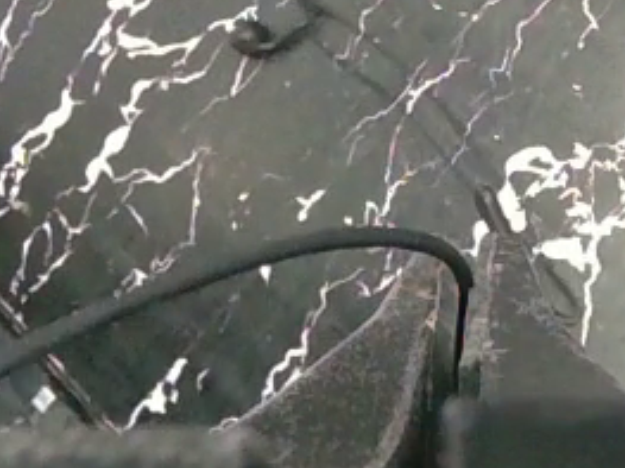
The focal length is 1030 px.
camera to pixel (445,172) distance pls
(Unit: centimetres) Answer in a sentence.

Its depth is about 42.8 centimetres.

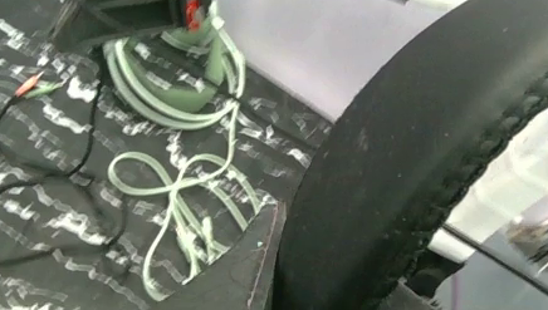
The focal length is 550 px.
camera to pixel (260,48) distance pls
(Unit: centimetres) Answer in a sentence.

Its depth is about 88.1 centimetres.

